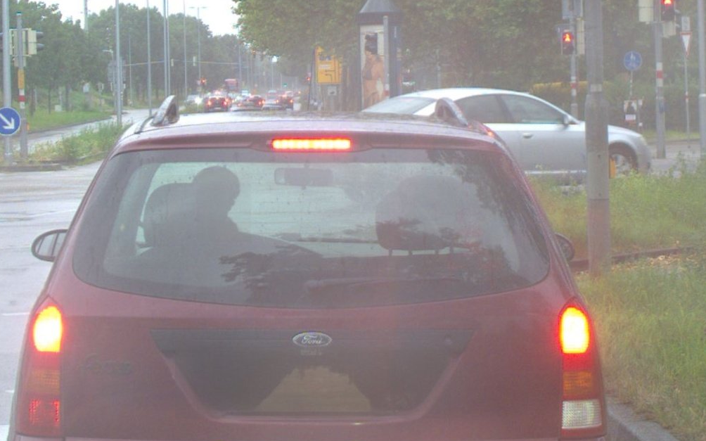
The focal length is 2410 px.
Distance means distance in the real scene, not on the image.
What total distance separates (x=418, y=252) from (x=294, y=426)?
1.78ft

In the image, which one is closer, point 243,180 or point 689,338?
point 243,180

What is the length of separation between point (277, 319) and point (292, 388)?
0.19m

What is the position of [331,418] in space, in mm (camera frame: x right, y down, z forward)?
(-54, 492, 6073)

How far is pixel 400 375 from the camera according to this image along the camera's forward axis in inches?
240

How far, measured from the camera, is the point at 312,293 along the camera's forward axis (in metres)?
6.09

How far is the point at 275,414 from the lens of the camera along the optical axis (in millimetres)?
6135

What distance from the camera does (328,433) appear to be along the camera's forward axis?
610cm

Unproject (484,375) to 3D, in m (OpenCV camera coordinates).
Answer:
(0.33, 0.39, 6.12)

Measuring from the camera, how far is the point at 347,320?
20.1ft

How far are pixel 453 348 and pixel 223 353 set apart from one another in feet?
1.90

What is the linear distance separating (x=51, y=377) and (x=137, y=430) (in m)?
0.27

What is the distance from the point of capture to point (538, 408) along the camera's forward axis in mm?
6128

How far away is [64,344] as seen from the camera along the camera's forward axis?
21.8 feet

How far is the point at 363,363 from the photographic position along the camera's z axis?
6059mm

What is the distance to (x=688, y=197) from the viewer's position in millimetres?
21538

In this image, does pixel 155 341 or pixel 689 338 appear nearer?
pixel 155 341

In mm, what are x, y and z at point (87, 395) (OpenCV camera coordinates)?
(-675, 441, 6128)

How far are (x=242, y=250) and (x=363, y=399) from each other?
0.48 m

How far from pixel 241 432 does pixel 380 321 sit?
1.47 ft
